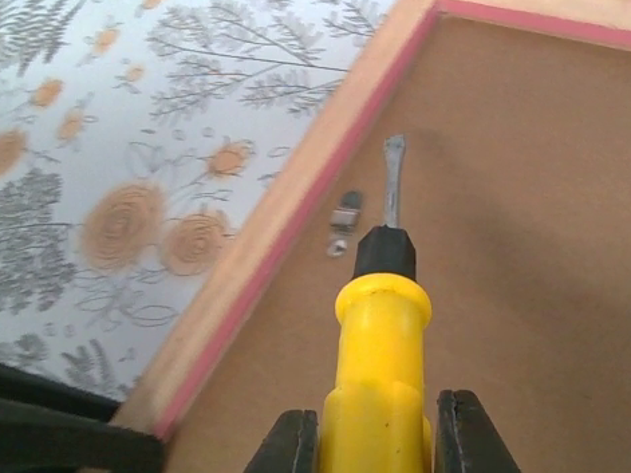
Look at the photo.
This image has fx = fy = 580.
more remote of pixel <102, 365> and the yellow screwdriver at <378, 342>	pixel <102, 365>
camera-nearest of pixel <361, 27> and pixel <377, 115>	pixel <377, 115>
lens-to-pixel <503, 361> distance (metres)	0.15
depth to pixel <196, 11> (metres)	0.29
